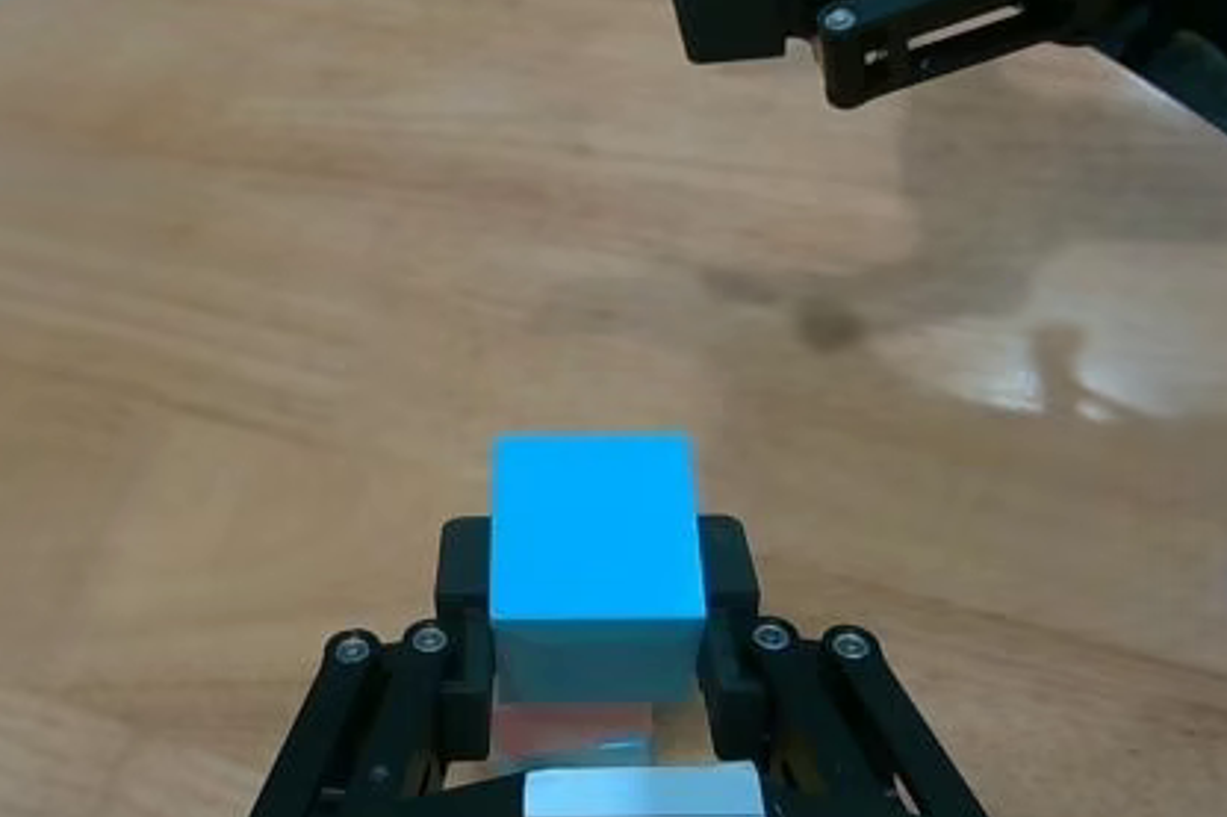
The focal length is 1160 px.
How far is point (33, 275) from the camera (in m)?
0.343
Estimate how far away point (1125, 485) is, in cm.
26.2
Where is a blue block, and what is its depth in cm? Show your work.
Location: (597, 570)
Edges: (597, 435), (597, 700)
Size in the image = 700 − 435 = 265 px
Real size ≈ 3.8 cm
Depth = focal length × real size ÷ size in the image = 1160 × 3.8 ÷ 265 = 16.6 cm
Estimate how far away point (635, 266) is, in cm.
31.7
